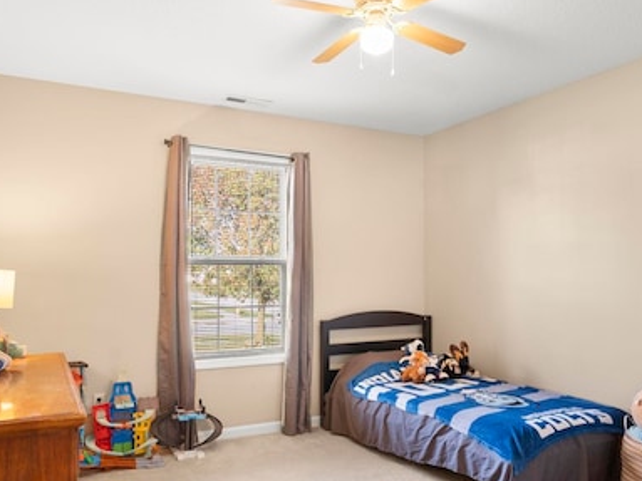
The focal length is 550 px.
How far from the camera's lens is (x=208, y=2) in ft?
9.20

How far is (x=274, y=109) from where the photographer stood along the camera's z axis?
15.1 feet

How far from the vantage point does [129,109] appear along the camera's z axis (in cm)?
418

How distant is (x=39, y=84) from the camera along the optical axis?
3.90 meters

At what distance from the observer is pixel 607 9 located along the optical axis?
2.85 meters

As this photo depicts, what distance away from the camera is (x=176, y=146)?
4.24m

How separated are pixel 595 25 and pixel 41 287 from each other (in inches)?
148

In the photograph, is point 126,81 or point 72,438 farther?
point 126,81

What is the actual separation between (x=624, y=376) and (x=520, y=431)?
0.99m

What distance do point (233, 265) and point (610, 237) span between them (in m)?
2.80

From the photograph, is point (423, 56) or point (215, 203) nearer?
point (423, 56)

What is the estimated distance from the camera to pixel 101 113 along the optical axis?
4.09 metres

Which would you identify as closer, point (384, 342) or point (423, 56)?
point (423, 56)

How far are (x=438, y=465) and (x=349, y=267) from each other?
2010 mm

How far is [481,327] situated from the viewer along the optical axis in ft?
15.2

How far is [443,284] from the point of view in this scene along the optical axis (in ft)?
16.7

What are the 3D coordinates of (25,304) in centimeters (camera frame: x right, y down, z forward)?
(-200, 44, 375)

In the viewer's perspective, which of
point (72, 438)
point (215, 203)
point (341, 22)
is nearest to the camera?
point (72, 438)

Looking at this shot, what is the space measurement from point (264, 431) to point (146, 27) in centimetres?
309

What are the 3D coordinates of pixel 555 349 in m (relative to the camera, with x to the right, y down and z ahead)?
(1.70, 0.79, 3.96)

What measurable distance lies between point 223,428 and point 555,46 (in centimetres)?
355

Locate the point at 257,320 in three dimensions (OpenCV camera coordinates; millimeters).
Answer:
(-539, 687, 4668)

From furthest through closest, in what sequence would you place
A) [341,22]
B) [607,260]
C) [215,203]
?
[215,203], [607,260], [341,22]
